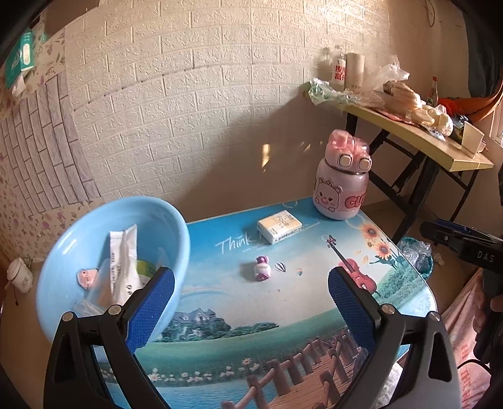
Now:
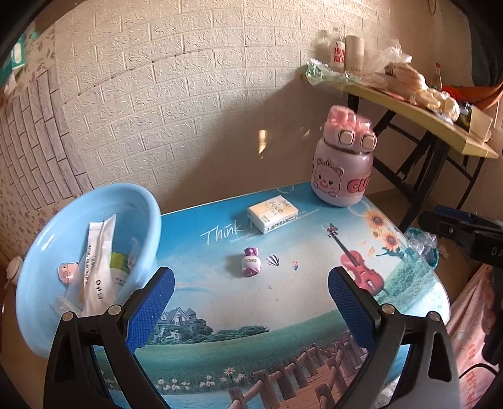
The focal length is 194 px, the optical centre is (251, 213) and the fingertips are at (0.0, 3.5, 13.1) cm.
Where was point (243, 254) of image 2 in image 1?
[255, 261]
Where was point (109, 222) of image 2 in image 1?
[131, 232]
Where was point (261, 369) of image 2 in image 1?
[273, 359]
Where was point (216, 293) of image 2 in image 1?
[232, 295]
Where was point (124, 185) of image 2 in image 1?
[146, 198]
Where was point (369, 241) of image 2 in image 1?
[364, 250]
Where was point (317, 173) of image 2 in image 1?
[318, 191]
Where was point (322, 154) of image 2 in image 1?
[323, 174]
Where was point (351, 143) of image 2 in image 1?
[349, 165]
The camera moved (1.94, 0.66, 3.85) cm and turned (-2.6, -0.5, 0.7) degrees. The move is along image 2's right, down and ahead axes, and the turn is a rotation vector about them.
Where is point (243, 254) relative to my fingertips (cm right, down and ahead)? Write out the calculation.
Match in image 1: (255, 261)
Lens distortion: small
Without the rotation = (255, 261) rotated by (2.6, 0.5, -0.7) degrees = (257, 252)
Parallax in x = 257 − 243 = 14 px
Pixels from centre = 257 − 251 = 6 px
Depth = (focal length × move right − pixels from centre × move ahead) / parallax = (194 × 1.94 − 6 × 3.85) / 14 = (376.36 − 23.1) / 14 = 353.26 / 14 = 25.2 cm
Right of the camera = (x − centre x) × depth / focal length = (243 − 251) × 25.2 / 194 = -1.0 cm
Down from the camera = (y − centre y) × depth / focal length = (254 − 213) × 25.2 / 194 = 5.3 cm
Offset = (right, down, depth) − fingertips = (-1.0, 5.3, 25.2) − (0.0, 3.5, 13.1) = (-1.0, 1.8, 12.1) cm
Would closing now pinch that exact spot? no
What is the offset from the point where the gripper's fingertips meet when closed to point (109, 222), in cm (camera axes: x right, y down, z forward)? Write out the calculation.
Match in image 1: (131, 232)
Lens distortion: too large to triangulate
Depth ≈ 22.7 cm
Right of the camera ≈ -20.6 cm
Down from the camera ≈ 1.3 cm
Offset = (right, down, depth) − fingertips = (-20.6, 1.3, 22.7) − (0.0, 3.5, 13.1) = (-20.6, -2.2, 9.6) cm
Would closing now pinch that exact spot? no
